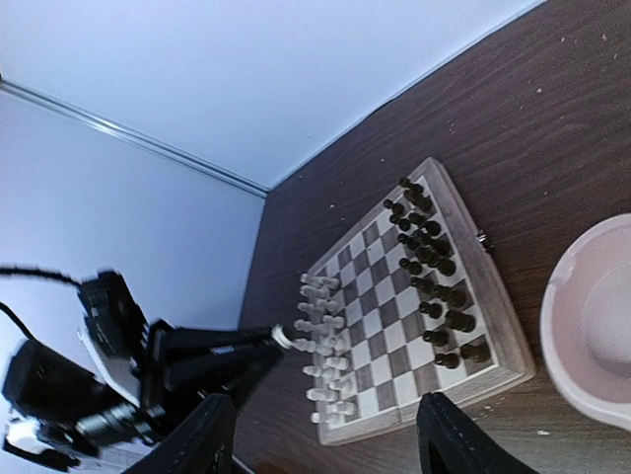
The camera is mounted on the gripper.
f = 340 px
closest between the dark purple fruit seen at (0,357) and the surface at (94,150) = no dark purple fruit in this image
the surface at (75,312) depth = 64.1 cm
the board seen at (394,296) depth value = 37.9 cm
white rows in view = yep
